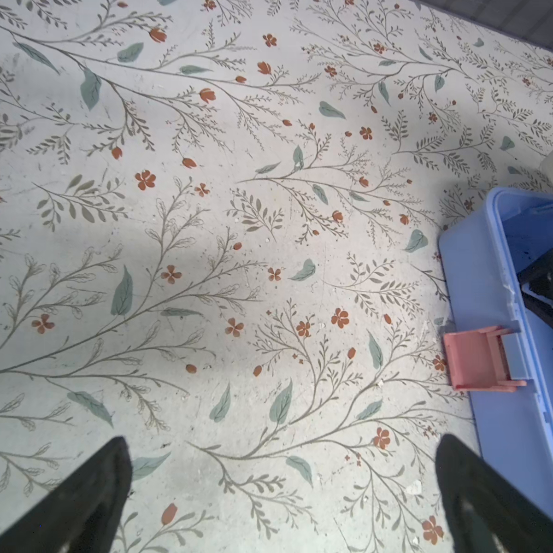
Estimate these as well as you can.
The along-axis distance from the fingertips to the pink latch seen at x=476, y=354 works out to 14.5 centimetres.
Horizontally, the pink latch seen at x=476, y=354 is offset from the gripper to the right.
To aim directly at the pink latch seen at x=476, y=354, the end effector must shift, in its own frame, down.
